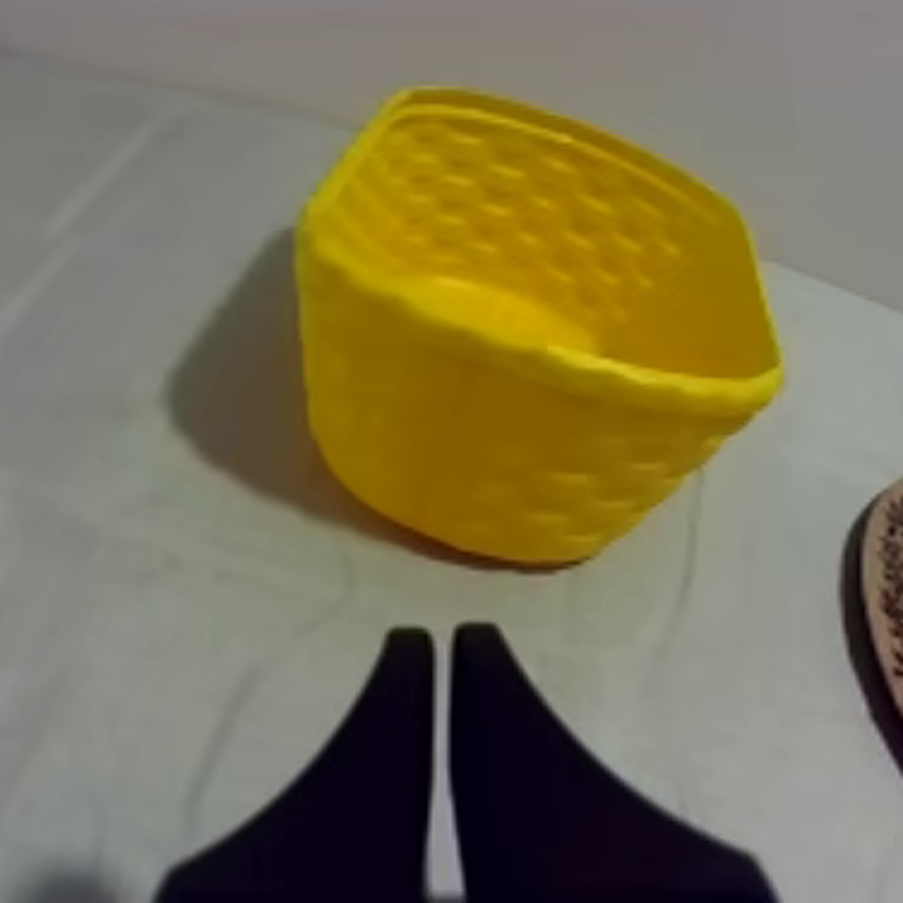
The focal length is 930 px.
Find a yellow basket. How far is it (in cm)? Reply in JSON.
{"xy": [527, 361], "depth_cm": 30.0}
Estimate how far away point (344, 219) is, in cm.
40.0
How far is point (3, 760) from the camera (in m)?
0.26
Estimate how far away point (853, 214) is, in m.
0.66
